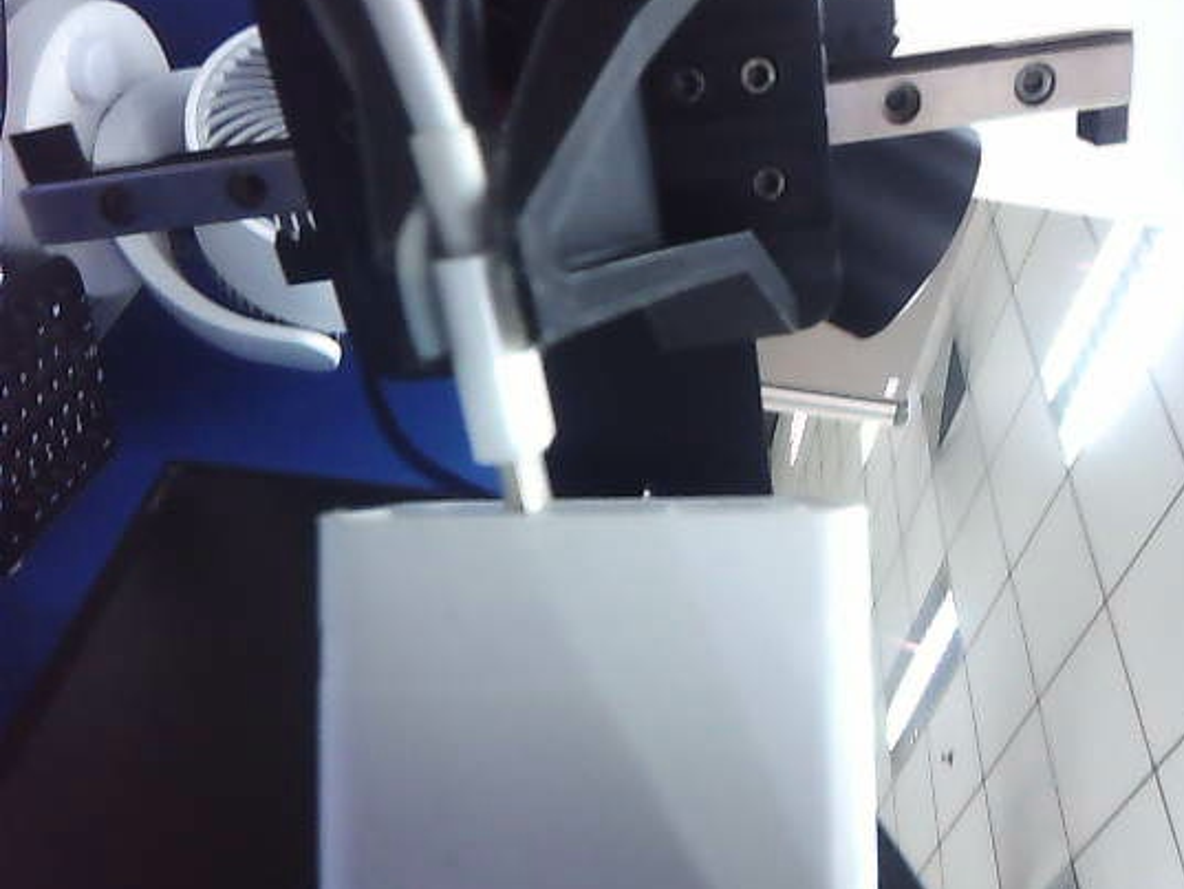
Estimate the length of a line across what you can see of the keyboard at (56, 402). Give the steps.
Physical size ≈ 16.3 cm
Edges: (56, 259), (56, 512)
Size in pixels = 512 - 259 = 253 px
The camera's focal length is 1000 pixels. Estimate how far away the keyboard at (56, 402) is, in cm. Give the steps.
Distance = focal length · physical size / size in pixels = 1000 · 16.3 / 253 = 64.4 cm
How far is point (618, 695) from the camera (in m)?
0.08
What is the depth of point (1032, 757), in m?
3.70
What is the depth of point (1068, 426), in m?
3.92
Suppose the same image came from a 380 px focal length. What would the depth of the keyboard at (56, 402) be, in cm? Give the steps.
Distance = focal length · physical size / size in pixels = 380 · 16.3 / 253 = 24.5 cm
